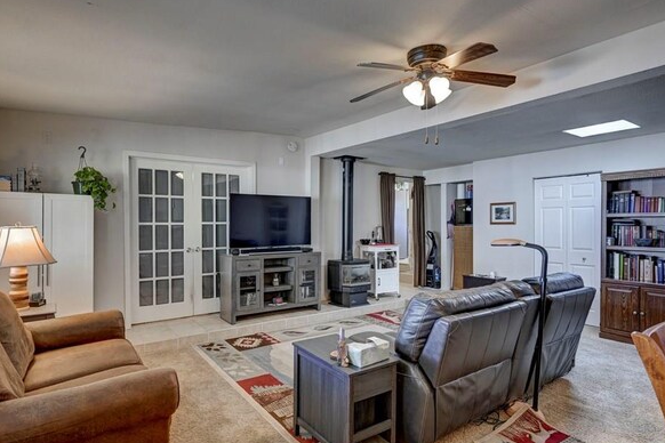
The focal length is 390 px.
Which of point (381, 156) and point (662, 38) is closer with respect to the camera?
point (662, 38)

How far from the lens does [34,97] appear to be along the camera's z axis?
3.70 m

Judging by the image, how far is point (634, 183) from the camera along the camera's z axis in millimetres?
4959

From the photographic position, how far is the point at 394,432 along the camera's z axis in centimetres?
215

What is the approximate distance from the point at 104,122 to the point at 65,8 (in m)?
2.61

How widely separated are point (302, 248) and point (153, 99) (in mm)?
2649

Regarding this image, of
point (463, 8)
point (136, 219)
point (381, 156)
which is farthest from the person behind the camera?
point (381, 156)

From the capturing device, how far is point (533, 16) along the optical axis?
2285 millimetres

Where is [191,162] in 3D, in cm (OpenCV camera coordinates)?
(-183, -76, 507)

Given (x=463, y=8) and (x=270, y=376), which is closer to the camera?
(x=463, y=8)

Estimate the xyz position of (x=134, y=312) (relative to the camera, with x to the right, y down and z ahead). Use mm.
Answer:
(-2403, 1102, 4699)

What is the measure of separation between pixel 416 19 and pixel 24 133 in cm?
416

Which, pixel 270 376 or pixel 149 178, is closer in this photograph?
pixel 270 376

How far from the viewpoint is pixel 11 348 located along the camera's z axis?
6.49ft

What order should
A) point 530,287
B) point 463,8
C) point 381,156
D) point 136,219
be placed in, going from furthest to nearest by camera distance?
point 381,156, point 136,219, point 530,287, point 463,8

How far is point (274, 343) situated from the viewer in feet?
13.9

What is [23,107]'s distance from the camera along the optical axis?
158 inches

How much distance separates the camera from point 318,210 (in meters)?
5.92

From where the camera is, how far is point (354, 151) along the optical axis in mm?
5689

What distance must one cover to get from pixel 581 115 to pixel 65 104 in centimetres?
520

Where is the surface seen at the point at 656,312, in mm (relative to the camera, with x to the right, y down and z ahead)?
(3529, 992, 4312)

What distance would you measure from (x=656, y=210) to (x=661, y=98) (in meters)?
1.63

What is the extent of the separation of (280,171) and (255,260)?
4.85 feet
